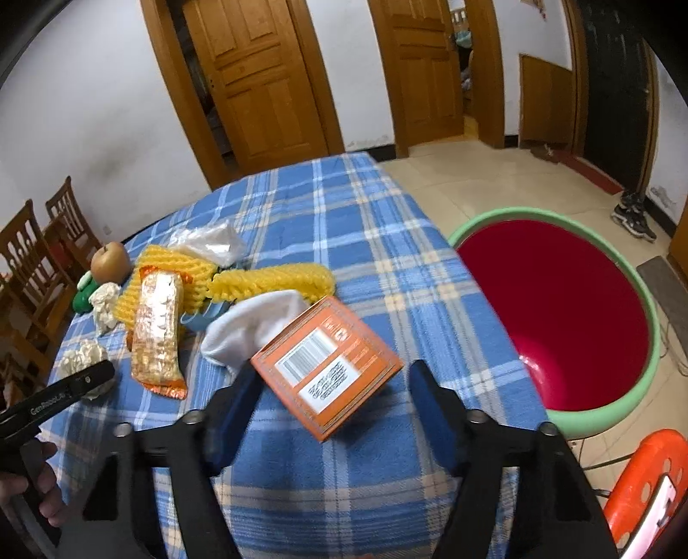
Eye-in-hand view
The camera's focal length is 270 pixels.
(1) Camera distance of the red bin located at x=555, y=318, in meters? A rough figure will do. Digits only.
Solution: 0.28
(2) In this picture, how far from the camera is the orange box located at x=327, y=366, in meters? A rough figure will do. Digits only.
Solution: 0.10
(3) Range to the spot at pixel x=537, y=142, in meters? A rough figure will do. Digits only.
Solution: 1.56
